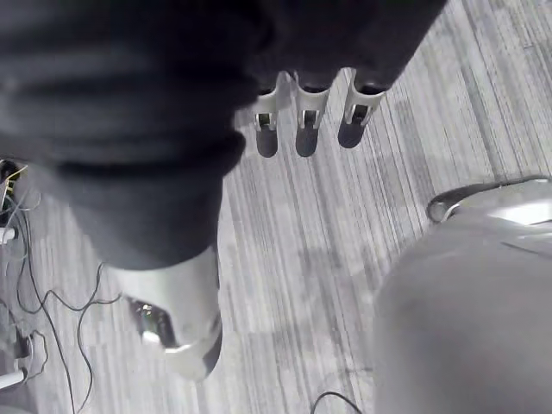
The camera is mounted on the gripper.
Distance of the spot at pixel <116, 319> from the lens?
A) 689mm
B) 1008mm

B

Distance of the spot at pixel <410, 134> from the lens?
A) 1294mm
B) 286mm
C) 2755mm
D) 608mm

D

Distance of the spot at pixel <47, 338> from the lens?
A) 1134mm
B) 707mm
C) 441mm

A

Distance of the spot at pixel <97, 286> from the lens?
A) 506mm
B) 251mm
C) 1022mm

C

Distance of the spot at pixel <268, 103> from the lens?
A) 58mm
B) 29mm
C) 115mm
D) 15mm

C

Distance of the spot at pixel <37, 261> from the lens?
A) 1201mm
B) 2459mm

A

